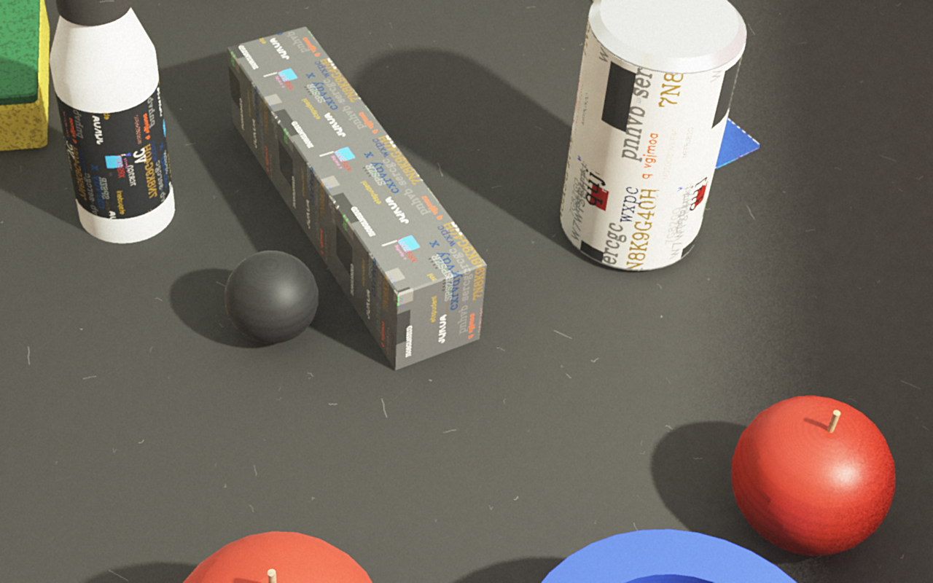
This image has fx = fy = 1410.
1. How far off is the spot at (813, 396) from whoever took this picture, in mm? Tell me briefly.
Roughly 546 millimetres.
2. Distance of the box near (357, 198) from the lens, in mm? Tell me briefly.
609 millimetres, roughly.
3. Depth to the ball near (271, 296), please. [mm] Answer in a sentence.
The ball near (271, 296) sits about 584 millimetres away.
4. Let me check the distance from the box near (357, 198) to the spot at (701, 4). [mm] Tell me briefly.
roughly 167 millimetres
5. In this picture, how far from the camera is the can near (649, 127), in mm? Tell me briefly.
589 millimetres.
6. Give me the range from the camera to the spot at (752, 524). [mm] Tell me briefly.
About 539 millimetres from the camera.
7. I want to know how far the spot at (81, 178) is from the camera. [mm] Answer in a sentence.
I'd estimate 626 millimetres.
